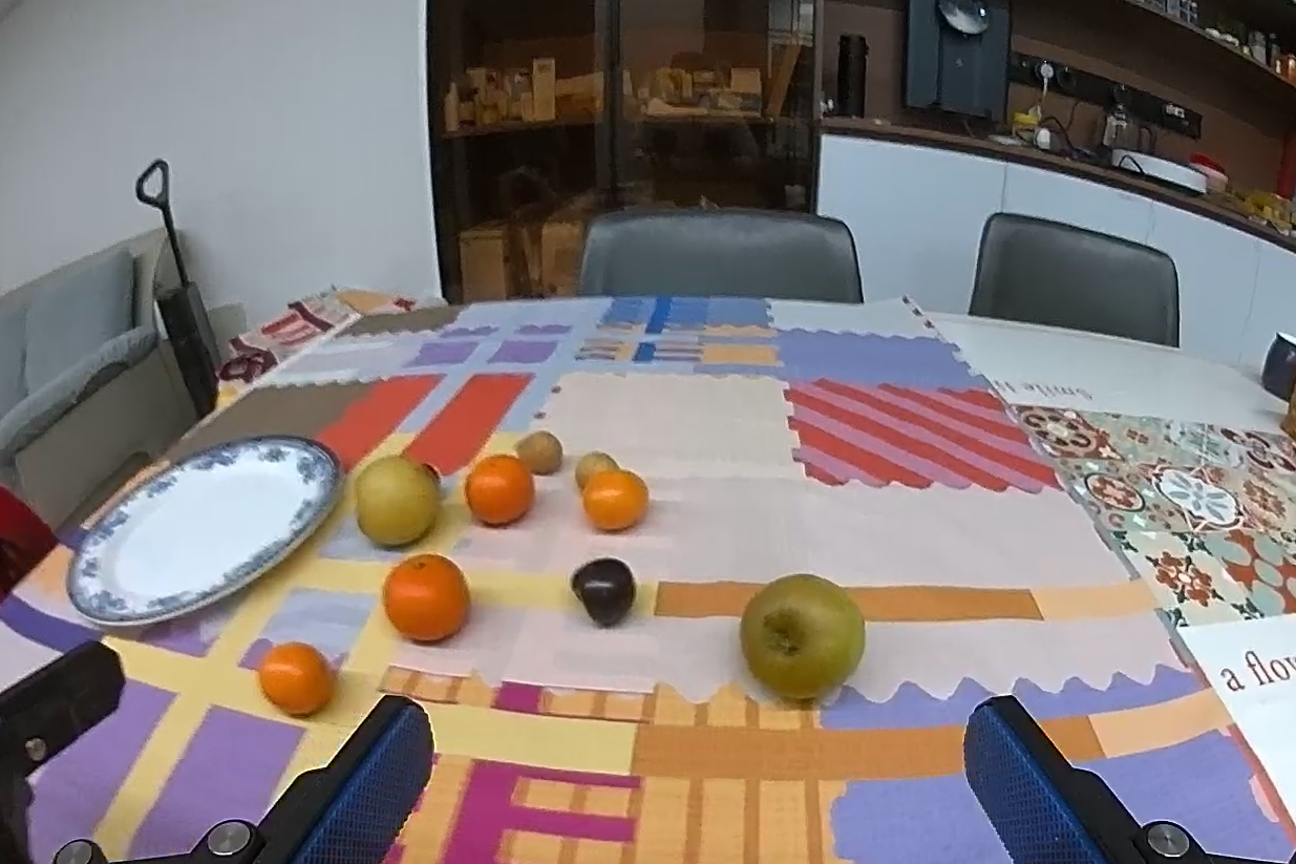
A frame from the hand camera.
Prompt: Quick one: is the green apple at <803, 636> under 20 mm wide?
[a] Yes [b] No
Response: b

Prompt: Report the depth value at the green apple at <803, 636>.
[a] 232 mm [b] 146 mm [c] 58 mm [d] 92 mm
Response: a

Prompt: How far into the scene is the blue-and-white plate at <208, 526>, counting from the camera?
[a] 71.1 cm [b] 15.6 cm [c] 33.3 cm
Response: c

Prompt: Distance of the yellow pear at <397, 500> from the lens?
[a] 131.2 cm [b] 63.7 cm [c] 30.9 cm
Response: c

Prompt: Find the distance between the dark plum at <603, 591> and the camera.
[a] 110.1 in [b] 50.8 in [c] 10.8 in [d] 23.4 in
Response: c

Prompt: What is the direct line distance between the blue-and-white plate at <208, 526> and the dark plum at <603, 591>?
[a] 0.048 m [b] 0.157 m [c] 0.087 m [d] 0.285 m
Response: d

